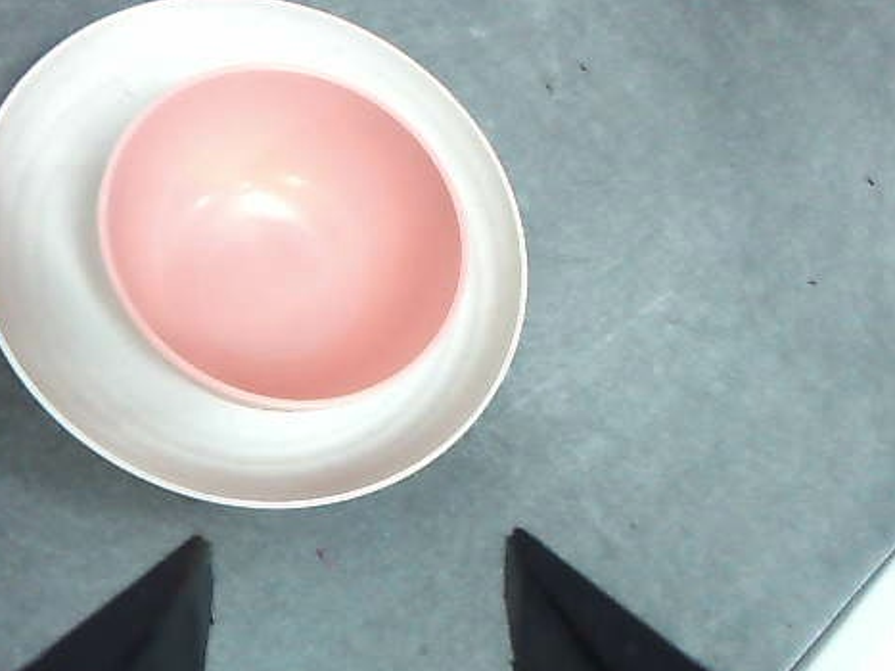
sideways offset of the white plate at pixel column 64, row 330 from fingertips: left by 0.101 m
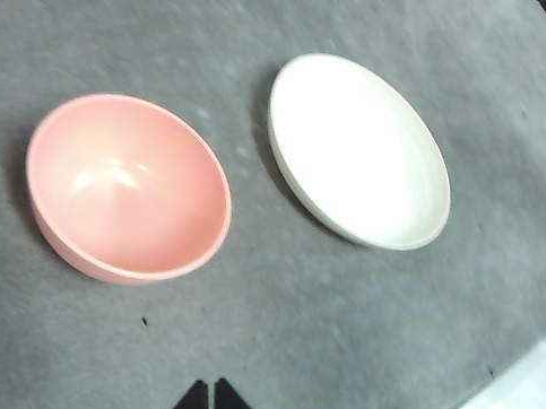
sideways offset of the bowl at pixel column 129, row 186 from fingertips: left by 0.057 m
